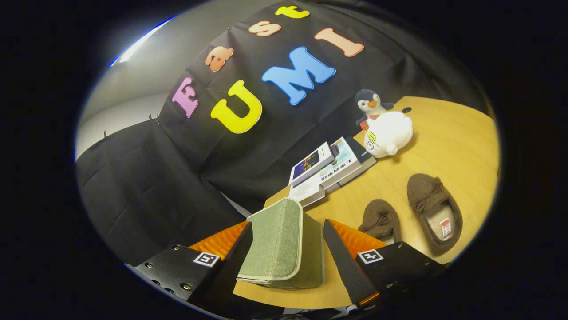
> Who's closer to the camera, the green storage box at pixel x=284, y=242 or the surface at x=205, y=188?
green storage box at pixel x=284, y=242
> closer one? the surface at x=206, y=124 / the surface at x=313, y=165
surface at x=313, y=165
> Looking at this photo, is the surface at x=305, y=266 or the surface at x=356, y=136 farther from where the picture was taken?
surface at x=356, y=136
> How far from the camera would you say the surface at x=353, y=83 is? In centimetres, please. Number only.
64.0
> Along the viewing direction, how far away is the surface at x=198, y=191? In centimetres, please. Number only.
94.1
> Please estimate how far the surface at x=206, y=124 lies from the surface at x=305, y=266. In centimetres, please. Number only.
107.7
